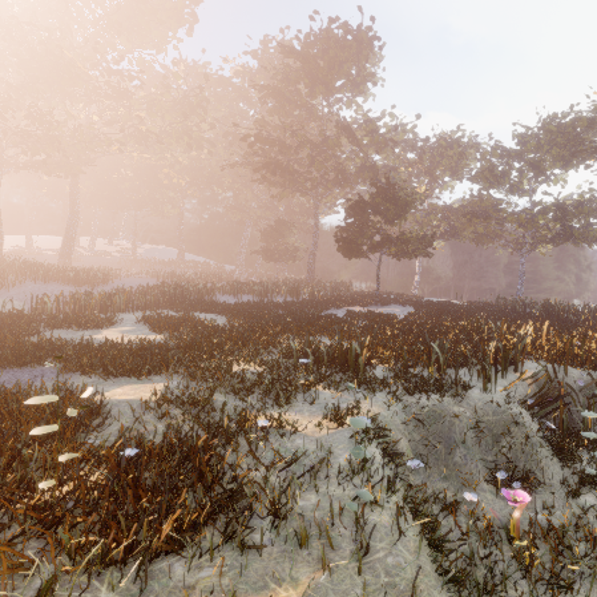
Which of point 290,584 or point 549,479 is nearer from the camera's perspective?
point 290,584

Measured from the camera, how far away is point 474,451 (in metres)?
8.31

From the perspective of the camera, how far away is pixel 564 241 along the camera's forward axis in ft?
124

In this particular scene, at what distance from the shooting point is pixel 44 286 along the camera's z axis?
32.7 m

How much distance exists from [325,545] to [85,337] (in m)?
12.6

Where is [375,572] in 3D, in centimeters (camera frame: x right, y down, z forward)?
(74, 253, 420)

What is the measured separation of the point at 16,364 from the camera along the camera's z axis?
11183 mm

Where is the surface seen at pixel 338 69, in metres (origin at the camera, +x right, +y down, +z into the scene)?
(3.92, -22.33, 39.22)

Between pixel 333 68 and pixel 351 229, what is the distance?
67.4 ft

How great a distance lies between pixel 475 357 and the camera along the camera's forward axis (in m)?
13.1

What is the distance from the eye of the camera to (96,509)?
474 cm

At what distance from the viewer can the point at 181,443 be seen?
6.19 m

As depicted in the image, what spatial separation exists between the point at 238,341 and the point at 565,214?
3316cm

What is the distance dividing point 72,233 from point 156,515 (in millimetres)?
51425

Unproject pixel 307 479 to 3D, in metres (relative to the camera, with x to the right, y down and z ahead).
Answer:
(0.15, 2.37, 5.94)

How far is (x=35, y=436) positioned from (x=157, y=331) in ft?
31.2

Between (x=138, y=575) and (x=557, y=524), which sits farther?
(x=557, y=524)

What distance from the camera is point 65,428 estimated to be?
7130 mm

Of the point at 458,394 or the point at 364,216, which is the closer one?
the point at 458,394

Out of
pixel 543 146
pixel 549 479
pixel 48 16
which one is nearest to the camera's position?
pixel 549 479

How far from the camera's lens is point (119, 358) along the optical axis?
11.4 metres

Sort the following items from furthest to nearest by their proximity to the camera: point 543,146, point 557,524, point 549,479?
point 543,146
point 549,479
point 557,524

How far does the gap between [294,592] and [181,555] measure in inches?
44.5
